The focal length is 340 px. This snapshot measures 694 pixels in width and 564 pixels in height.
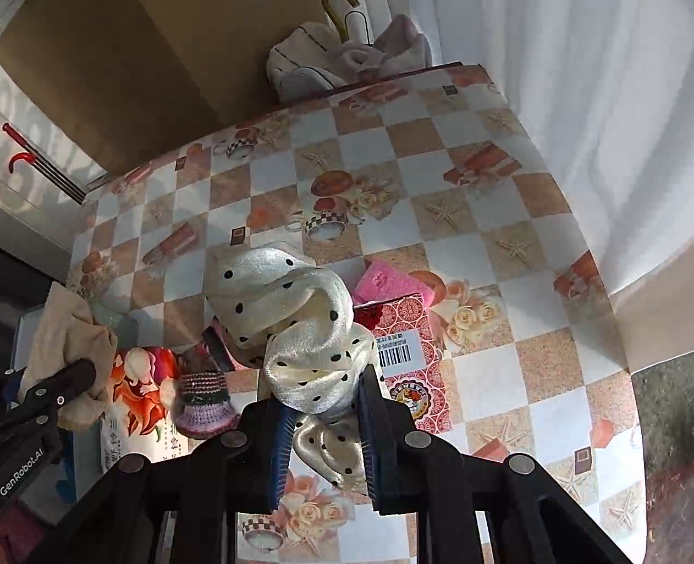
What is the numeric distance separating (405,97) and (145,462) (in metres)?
0.516

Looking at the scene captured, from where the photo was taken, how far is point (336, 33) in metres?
0.660

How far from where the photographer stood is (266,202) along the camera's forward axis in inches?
16.65

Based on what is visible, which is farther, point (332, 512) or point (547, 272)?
point (547, 272)

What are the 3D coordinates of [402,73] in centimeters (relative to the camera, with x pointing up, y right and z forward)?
(34.0, 9.6, 47.8)

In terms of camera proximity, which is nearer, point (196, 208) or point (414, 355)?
point (414, 355)

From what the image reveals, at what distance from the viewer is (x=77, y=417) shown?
0.460ft

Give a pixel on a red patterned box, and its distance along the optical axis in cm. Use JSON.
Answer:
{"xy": [411, 357], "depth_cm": 16.9}

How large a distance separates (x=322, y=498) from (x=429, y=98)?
1.717 ft

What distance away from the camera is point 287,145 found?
45.2 cm

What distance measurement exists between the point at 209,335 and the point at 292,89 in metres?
0.421

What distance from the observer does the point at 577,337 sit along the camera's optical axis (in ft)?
0.943

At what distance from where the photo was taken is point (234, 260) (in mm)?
108

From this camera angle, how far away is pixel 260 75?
64.5 centimetres

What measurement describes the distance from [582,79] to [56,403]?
1.565ft

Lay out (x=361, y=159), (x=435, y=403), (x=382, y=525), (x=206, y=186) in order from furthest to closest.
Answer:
(x=206, y=186), (x=361, y=159), (x=382, y=525), (x=435, y=403)

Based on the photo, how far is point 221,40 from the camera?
0.513m

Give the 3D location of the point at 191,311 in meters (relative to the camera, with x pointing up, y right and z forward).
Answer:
(-0.037, -0.191, 0.385)
